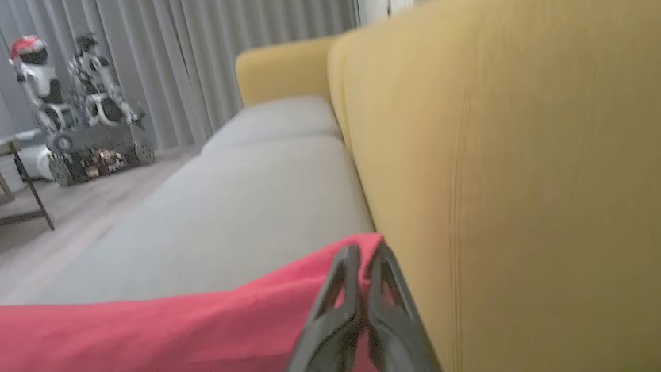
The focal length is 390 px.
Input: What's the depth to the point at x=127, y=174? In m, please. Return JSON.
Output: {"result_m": 2.933}
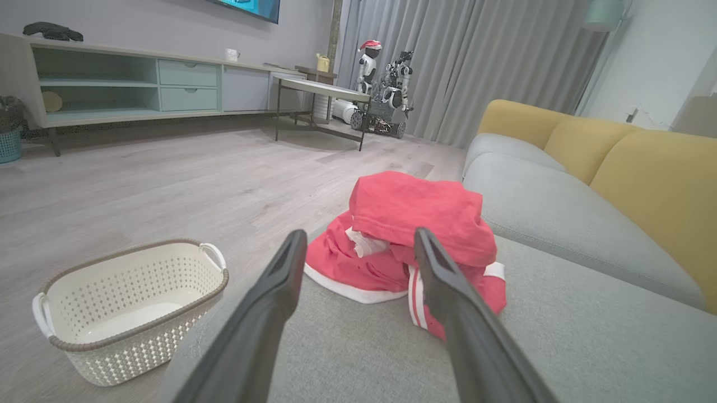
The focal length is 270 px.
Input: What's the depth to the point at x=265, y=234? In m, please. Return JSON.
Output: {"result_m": 1.019}
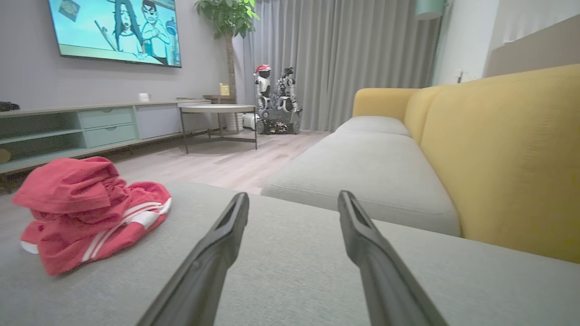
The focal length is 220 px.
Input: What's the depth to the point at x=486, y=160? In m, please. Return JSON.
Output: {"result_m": 0.518}
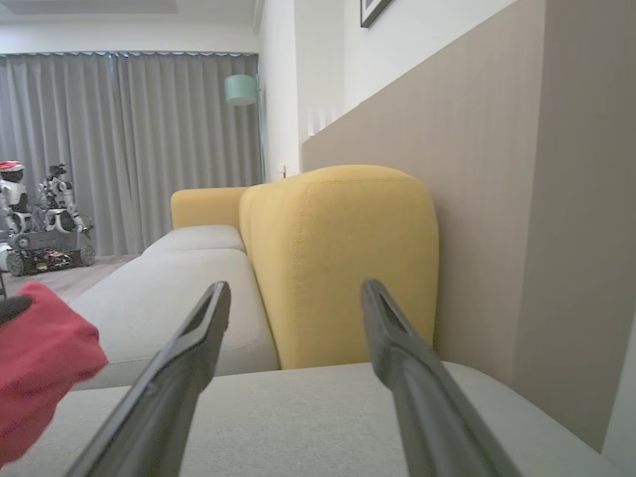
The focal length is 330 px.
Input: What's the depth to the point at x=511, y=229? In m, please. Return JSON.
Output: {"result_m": 0.516}
